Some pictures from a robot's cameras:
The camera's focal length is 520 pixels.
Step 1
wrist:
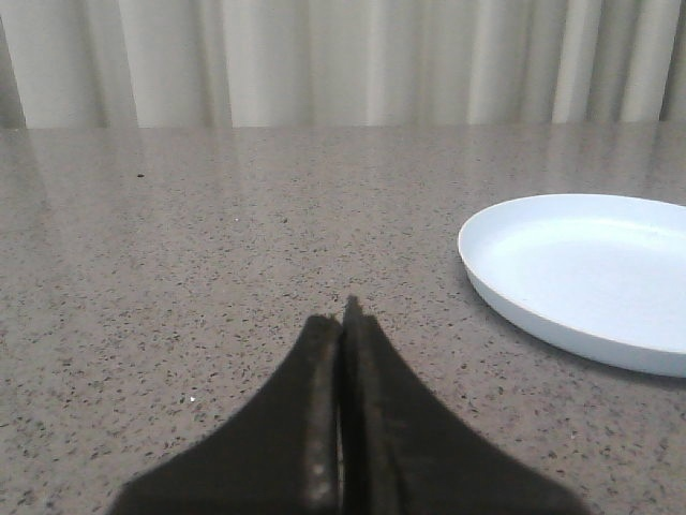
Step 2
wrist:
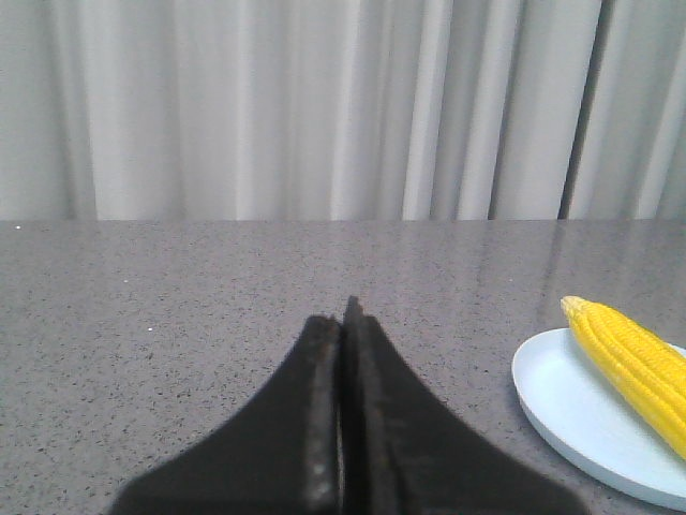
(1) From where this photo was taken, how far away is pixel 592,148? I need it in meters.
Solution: 0.784 meters
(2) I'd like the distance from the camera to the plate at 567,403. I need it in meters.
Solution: 0.391 meters
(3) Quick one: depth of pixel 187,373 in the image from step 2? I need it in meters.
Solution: 0.406 meters
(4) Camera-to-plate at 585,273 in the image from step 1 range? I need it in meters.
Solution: 0.311 meters
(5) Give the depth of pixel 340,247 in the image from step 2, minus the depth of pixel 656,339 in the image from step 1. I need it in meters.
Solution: 0.406 meters
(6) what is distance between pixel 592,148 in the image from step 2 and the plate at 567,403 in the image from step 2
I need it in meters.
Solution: 0.509 meters
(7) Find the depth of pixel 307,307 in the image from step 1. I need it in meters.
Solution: 0.287 meters
